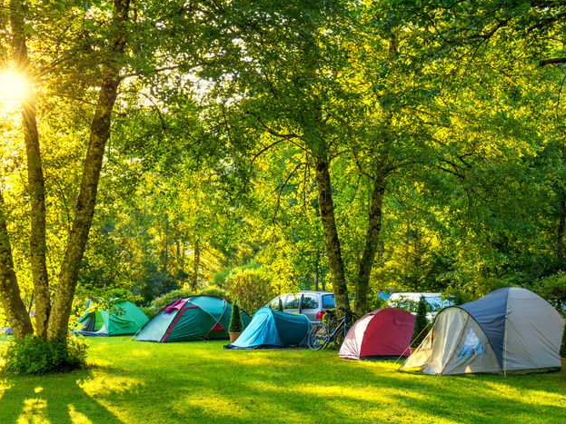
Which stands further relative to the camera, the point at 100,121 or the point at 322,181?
the point at 322,181

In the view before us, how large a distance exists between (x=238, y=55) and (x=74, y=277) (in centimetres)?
580

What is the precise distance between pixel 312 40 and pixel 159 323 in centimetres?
1433

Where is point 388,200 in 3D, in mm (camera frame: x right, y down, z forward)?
(3494, -392, 20124)

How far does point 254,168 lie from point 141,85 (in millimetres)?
6515

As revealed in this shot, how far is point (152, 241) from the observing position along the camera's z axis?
41.4 metres

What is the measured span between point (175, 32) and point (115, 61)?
5.77 ft

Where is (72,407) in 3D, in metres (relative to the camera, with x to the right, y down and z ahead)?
(-3.22, 3.02, 9.83)

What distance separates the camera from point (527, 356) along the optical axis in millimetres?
12228

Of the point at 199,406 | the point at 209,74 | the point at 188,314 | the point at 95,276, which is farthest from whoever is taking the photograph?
the point at 188,314

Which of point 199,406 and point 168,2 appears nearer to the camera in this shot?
point 199,406

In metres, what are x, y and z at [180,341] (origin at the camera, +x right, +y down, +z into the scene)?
(-3.68, 4.72, 22.75)

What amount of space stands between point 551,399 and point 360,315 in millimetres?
8926

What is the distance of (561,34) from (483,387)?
6427 mm

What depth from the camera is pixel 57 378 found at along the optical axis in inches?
505

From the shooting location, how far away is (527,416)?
8308 millimetres

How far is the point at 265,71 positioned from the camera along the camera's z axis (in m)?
12.2

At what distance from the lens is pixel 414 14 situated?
927 cm

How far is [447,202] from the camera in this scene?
53.2ft

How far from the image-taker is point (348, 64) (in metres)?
14.7

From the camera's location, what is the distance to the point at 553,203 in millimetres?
23951

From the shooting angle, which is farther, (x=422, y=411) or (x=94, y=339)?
(x=94, y=339)

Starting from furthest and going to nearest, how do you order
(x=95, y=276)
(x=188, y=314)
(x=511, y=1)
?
(x=188, y=314)
(x=95, y=276)
(x=511, y=1)
